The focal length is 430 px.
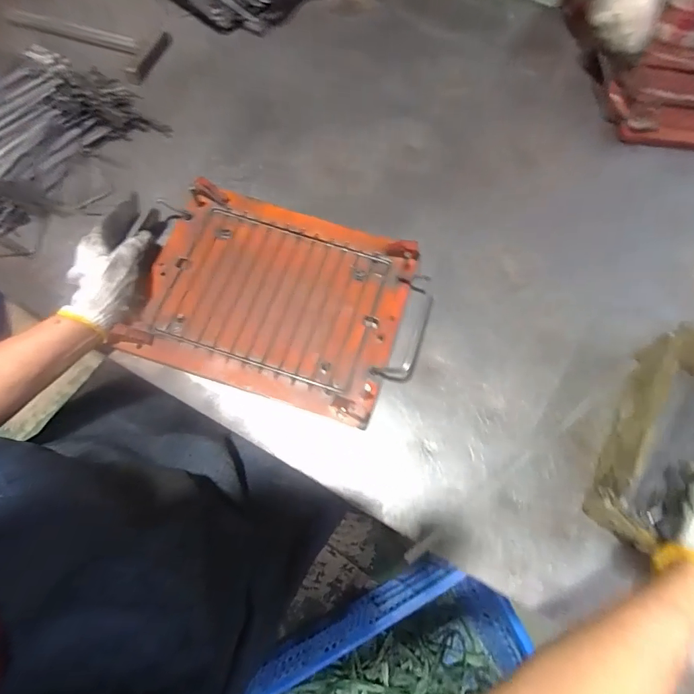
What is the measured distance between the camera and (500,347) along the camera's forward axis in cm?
52.5

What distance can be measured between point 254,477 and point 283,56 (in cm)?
66.3

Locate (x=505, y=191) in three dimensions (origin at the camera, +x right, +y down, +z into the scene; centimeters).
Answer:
(22.9, -22.5, 62.4)

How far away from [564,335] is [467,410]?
0.542ft

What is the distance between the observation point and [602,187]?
2.073 feet

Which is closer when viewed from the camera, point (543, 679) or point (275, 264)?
point (543, 679)

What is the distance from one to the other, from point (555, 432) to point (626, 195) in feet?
1.265

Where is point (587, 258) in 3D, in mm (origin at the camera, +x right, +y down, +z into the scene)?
(328, -120, 588)

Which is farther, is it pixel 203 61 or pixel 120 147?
pixel 203 61

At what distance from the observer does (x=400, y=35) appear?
2.443 ft

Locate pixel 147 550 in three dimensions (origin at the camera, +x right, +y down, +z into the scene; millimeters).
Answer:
(-139, 142, 301)

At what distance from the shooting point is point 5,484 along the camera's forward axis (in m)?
0.271

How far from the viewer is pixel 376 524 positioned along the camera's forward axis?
3.559 ft

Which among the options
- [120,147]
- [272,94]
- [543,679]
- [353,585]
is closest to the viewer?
[543,679]

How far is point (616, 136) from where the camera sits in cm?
67.3

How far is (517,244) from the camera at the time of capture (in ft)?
1.948

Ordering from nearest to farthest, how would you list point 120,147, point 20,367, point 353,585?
1. point 20,367
2. point 120,147
3. point 353,585

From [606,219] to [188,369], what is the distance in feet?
1.969

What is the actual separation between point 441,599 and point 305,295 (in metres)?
0.853

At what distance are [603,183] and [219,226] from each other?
553 mm

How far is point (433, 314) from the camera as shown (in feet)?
1.752

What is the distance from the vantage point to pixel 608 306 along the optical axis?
1.852 feet
